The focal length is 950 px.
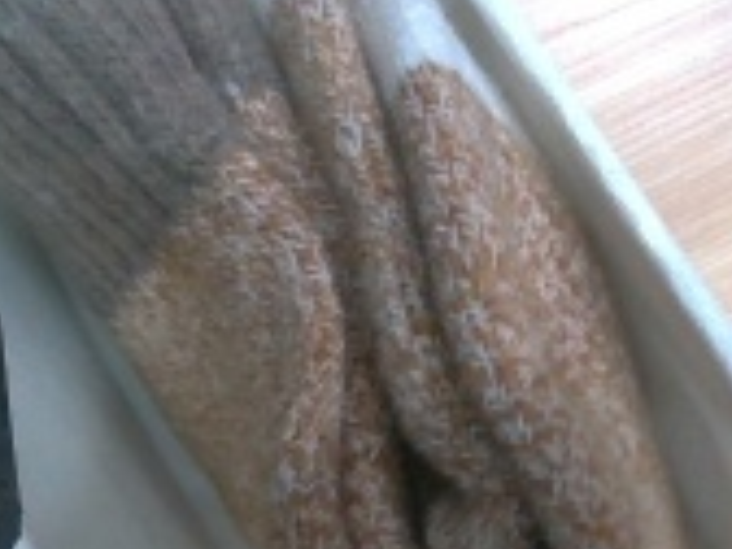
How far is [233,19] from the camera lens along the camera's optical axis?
6.04 inches

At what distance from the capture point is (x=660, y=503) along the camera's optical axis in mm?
126

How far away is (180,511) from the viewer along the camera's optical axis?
8.44 inches

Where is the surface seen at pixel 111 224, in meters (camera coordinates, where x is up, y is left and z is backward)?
(0.009, 0.045, -0.167)

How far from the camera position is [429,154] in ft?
0.42

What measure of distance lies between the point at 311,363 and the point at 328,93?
41 mm

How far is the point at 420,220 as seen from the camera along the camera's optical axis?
5.15 inches

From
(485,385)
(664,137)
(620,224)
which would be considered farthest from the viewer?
(664,137)

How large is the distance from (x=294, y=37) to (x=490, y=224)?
0.05 m

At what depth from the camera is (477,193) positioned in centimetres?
12.7

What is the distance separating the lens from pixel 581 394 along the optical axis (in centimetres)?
12.3

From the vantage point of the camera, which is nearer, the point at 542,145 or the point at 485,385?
the point at 485,385

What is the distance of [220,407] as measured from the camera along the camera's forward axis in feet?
0.58

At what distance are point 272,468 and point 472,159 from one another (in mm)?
52

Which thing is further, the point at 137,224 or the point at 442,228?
the point at 137,224

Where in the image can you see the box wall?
(67, 533)

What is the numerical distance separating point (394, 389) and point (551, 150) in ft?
0.14

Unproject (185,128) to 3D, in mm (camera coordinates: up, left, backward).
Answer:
(22, 28, -145)
